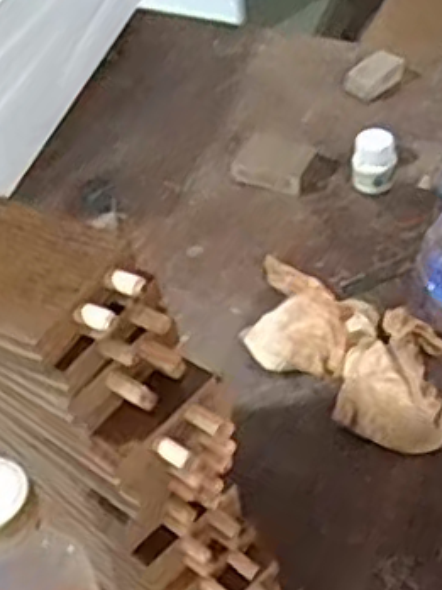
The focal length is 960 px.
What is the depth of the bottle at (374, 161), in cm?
88.9
